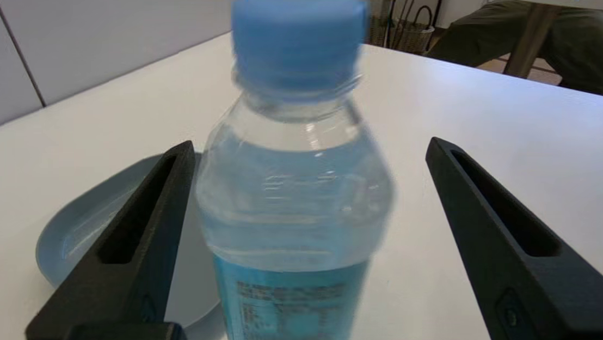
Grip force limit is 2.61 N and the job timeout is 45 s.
i need the depth for point (441, 1)
Measure in meters. Tell me briefly.
Answer: Looking through the camera, point (441, 1) is about 2.278 metres away.
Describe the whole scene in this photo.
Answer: A clear plastic bottle with a blue cap and a blue label stands on a white table between two black gripper fingers. A grey-blue dish lies on the table behind it to the left. In the background, part of a person's leg in dark green trousers can be seen beyond the table's edge.
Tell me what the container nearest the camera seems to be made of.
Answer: It seems to be made of clear plastic.
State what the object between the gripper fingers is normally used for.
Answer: It is normally used for holding a drink such as water.
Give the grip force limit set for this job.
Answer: The grip force limit is 2.61 N.
Guess how far the plate at (71, 234) is from the lens. Measure in meters. Use a full sentence.
Answer: The camera sees the plate at (71, 234) at a depth of 0.224 metres.
How long would a straight line from point (597, 50) to the plate at (71, 234) be in meters? Use a full sentence.
Answer: The straight-line distance between point (597, 50) and the plate at (71, 234) is 1.695 metres.
